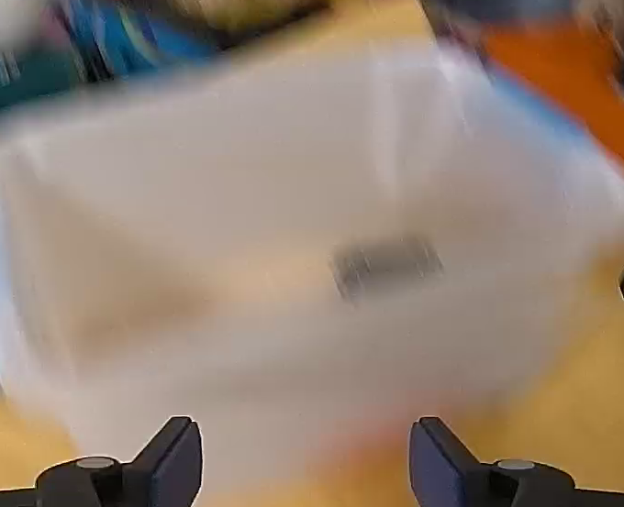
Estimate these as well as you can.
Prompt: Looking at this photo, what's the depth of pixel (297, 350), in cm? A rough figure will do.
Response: Around 24 centimeters

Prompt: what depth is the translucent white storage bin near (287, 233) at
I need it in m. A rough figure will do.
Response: Around 0.42 meters

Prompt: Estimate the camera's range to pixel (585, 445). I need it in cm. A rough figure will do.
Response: Around 33 centimeters

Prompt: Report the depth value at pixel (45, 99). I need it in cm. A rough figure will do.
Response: Around 52 centimeters

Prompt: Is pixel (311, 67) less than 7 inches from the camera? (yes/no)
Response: No

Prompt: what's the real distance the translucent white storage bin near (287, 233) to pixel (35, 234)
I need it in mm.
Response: Around 156 millimeters

